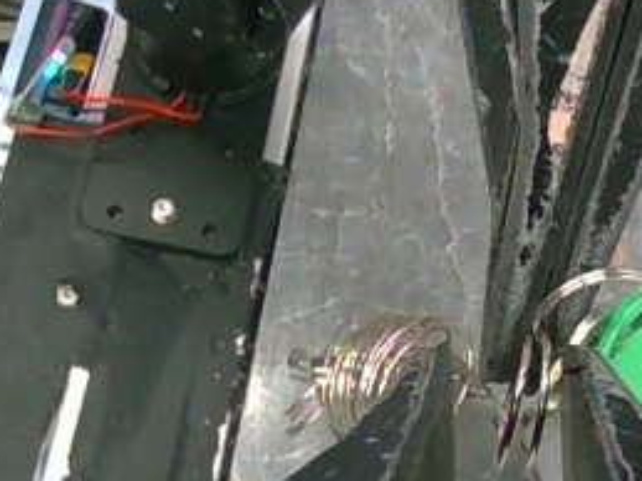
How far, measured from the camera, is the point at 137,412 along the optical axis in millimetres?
460

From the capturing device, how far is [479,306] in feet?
1.623

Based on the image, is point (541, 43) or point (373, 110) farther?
point (373, 110)

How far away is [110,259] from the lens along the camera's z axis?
0.479 meters

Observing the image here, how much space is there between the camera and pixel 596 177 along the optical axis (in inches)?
5.66

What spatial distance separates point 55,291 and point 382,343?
13.7 centimetres

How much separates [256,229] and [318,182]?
0.123ft

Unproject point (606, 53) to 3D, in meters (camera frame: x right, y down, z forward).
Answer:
(0.038, -0.025, 0.137)

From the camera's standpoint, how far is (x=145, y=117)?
0.489 meters

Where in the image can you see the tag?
(633, 353)

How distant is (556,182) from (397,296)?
1.144ft

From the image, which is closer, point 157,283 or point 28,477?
point 28,477

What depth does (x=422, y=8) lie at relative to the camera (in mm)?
546

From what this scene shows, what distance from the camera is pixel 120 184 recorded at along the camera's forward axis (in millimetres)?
485

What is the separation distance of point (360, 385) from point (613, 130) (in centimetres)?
33.6

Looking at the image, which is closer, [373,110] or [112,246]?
[112,246]

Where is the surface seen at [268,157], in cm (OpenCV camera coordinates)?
(-2.2, -3.8, 50.8)

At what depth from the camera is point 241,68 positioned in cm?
48.1
